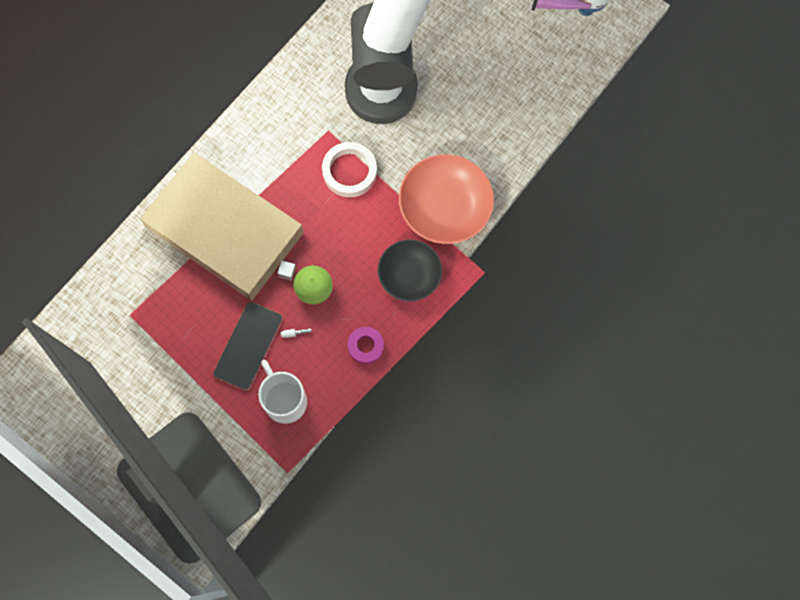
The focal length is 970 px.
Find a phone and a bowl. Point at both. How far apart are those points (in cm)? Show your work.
Phone: at (248, 346), depth ≈ 173.7 cm
Bowl: at (446, 199), depth ≈ 182.4 cm
Difference across the image ≈ 45.1 cm
Depth difference = 182.4 - 173.7 = 8.7 cm
Distance = sqrt(difference across the image^2 + depth difference^2) = sqrt(45.1^2 + 8.7^2) = 45.9 cm
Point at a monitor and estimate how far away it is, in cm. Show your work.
Pixel: (187, 461)
Edge pixels: (120, 479), (200, 419)
Size in the image = sqrt((200 - 120)^2 + (479 - 419)^2) = 100 px
True size ≈ 16.8 cm
Distance = focal length * true size / size in the image = 970 * 16.8 / 100 = 163.0 cm
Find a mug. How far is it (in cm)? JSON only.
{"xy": [282, 396], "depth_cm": 171.9}
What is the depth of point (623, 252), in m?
2.493
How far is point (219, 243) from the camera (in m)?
1.743
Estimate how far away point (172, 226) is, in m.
1.749
